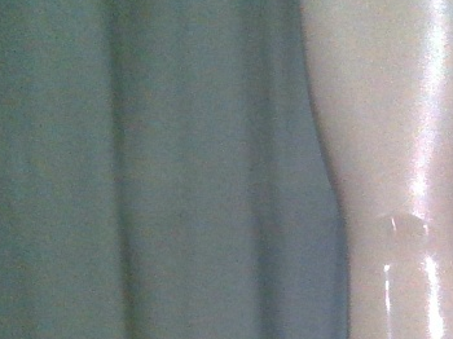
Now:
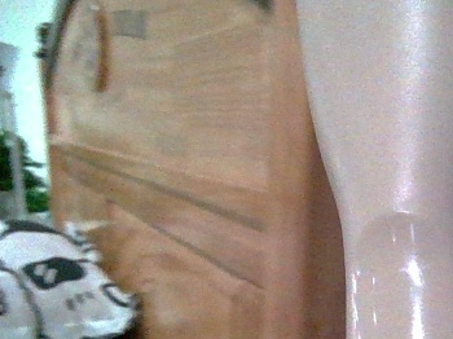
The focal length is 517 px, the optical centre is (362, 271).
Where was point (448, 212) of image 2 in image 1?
moved
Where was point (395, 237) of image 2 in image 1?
moved
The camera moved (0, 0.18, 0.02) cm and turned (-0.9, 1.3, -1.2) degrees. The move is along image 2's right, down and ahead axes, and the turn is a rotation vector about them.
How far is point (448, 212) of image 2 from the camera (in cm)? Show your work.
Match in image 1: it moved, so can't triangulate
Depth by eye ≈ 8.8 cm
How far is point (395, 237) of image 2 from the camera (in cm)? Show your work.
Match in image 1: it moved, so can't triangulate
Depth by eye ≈ 8.5 cm
